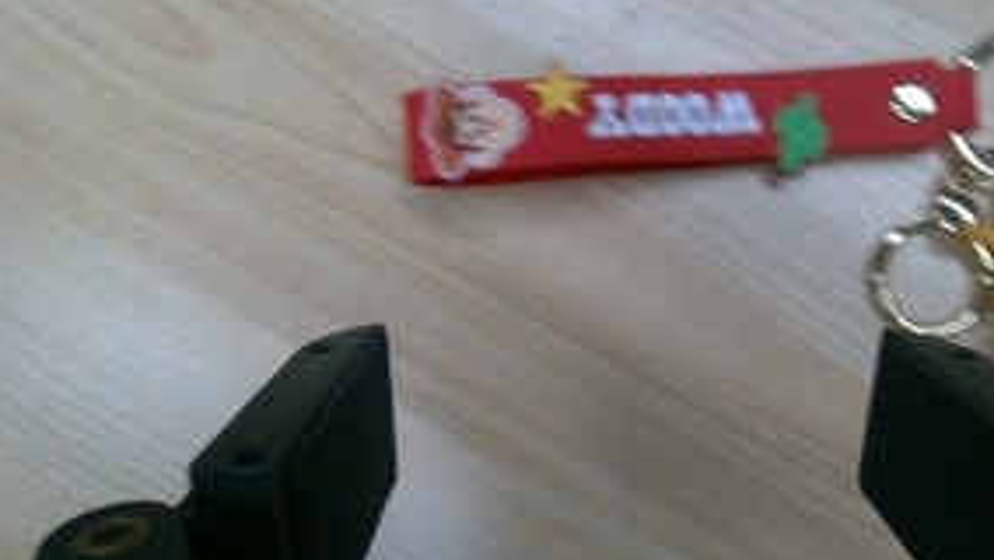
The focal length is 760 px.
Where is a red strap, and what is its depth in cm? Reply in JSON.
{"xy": [547, 127], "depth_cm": 13.8}
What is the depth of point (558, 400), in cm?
15.0
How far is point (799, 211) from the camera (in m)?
0.151
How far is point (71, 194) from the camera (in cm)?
15.4
